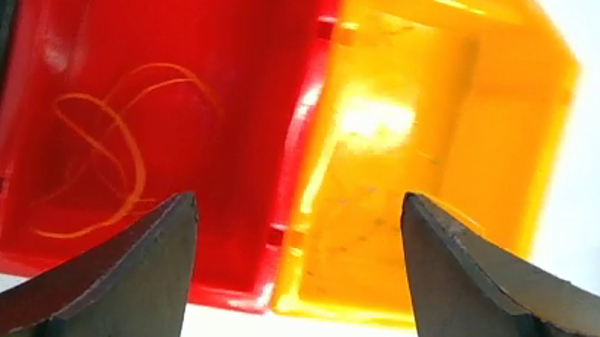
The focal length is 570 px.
Input: Would cropping away the right half of the photo leave the part of the yellow bin at [448, 94] in it?
Output: no
Input: Relative to the yellow bin at [448, 94], is steering to the right a move away from or toward it?
Output: toward
